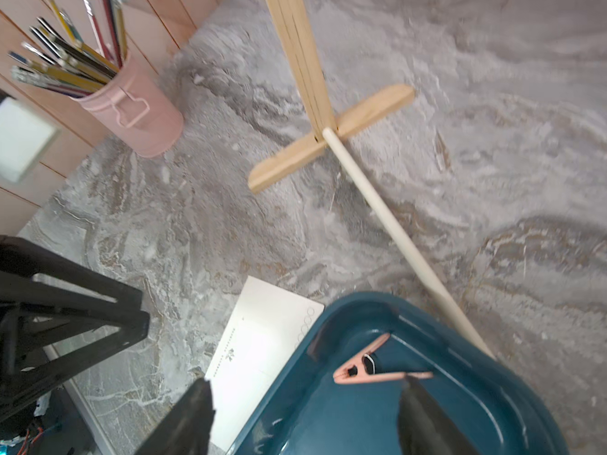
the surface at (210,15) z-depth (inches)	23.4
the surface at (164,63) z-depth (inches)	22.6
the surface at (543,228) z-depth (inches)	10.8
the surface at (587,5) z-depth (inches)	13.7
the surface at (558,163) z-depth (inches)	11.5
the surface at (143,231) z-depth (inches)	16.6
